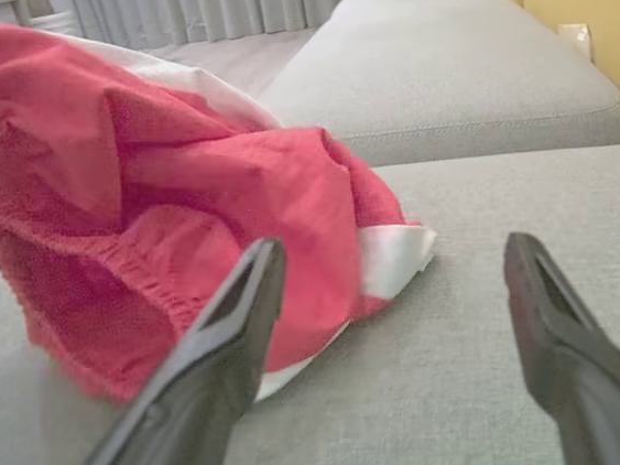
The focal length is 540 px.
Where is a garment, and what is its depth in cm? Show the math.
Location: (121, 188)
Opposite edges: (5, 280), (212, 74)
Span in pixels = sqrt((212 - 5)^2 + (280 - 74)^2) = 292 px
True span: about 13.0 cm
Distance = focal length * true span / span in pixels = 540 * 13.0 / 292 = 24.0 cm
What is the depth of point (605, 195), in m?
0.368
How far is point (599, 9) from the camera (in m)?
0.884
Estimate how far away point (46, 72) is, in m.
0.211
